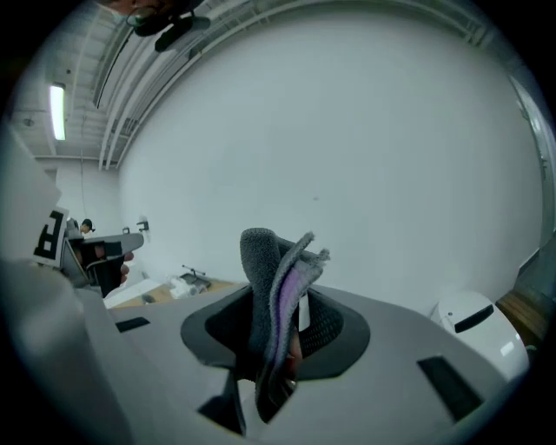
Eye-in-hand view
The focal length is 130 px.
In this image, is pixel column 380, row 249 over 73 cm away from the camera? no
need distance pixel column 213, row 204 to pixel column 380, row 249 82.7 cm
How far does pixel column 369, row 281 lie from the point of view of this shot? 46.0 cm
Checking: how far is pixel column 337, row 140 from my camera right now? 45.3 cm
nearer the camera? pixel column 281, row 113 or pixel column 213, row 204 pixel column 281, row 113
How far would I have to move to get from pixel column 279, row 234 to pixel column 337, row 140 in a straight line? 46.2 cm
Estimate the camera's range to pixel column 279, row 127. 52.0 cm
